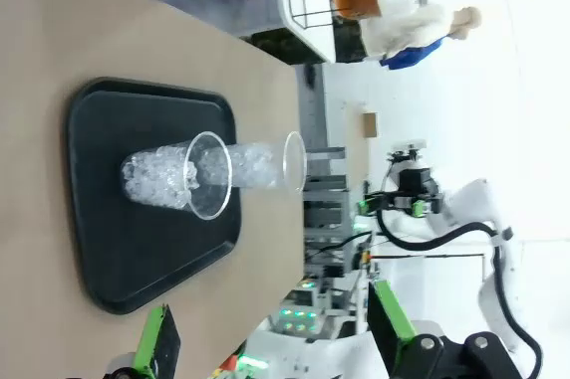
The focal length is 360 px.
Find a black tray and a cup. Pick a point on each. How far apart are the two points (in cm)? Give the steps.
Black tray: at (138, 249), depth ≈ 42.2 cm
Cup: at (166, 176), depth ≈ 35.6 cm
Gap across the image ≈ 10.4 cm
Depth gap = 42.2 - 35.6 = 6.6 cm
Distance = √(gap across the image² + depth gap²) = √(10.4² + 6.6²) = 12.3 cm
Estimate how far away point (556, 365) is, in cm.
243.1
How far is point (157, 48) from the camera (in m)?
0.43
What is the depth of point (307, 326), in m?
2.84
